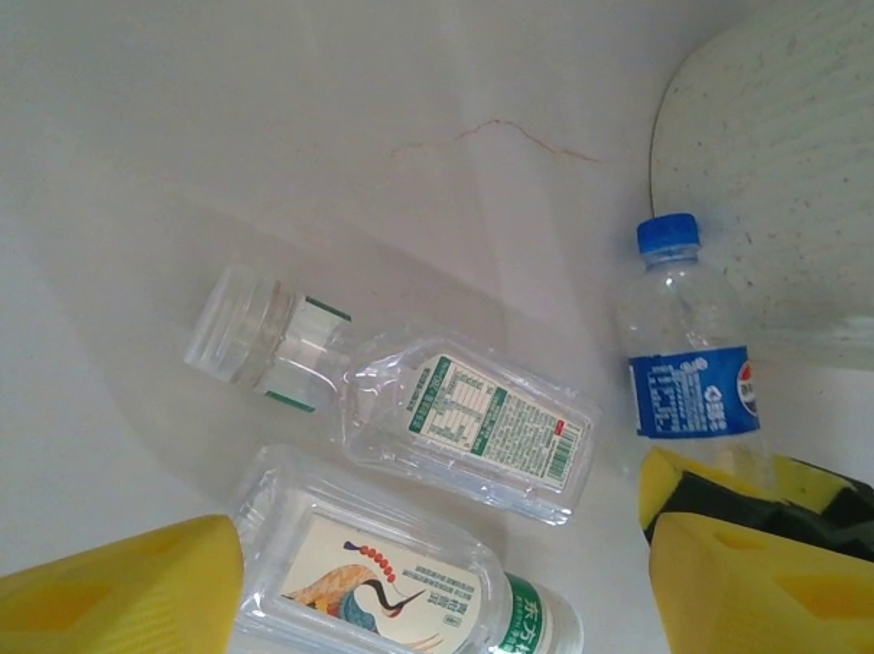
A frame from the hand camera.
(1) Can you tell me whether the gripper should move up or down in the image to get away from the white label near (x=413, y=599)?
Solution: Up.
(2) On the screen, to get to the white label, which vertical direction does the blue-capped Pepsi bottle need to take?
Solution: Down.
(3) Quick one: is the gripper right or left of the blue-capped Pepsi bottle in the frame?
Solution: Left.
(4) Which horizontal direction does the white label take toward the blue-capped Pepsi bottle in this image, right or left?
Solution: Right.
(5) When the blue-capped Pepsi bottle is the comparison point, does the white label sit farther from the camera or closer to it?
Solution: Closer.
